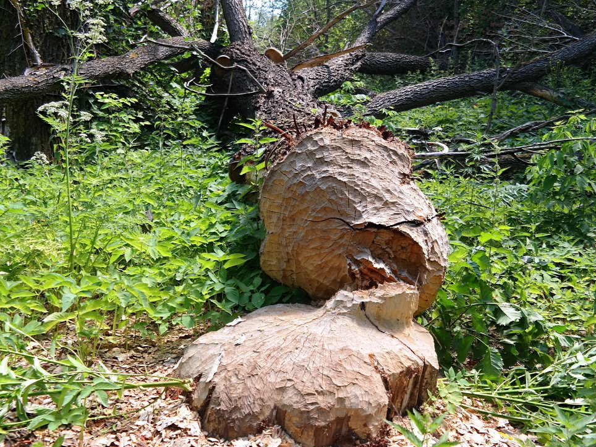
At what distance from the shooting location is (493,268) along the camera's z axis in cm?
251

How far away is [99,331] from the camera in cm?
216

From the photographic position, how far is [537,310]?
2.37 m

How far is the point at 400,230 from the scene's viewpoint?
7.25 feet

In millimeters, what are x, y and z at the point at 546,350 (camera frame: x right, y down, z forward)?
(1223, 624, 2272)

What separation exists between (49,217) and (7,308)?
31.9 inches

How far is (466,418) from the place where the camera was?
193 centimetres

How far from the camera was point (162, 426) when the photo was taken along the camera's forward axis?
5.74 feet

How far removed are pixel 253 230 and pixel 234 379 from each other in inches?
43.7

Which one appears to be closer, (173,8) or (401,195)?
(401,195)

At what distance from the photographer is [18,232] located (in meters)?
2.59

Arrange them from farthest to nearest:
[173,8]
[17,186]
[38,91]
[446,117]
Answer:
1. [173,8]
2. [446,117]
3. [38,91]
4. [17,186]

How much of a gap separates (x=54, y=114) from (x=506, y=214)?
450cm

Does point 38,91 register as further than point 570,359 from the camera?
Yes

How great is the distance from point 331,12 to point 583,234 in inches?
402

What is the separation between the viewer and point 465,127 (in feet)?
20.2

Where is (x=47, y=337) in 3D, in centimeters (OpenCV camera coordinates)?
(-122, 56, 233)

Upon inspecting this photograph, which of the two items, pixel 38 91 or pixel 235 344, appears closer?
pixel 235 344

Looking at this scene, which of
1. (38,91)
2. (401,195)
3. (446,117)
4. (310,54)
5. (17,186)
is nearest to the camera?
(401,195)

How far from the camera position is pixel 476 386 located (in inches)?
82.4

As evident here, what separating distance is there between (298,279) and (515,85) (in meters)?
6.09

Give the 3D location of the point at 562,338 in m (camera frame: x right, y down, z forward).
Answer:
(1.26, 0.55, 2.20)

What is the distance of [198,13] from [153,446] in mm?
7543
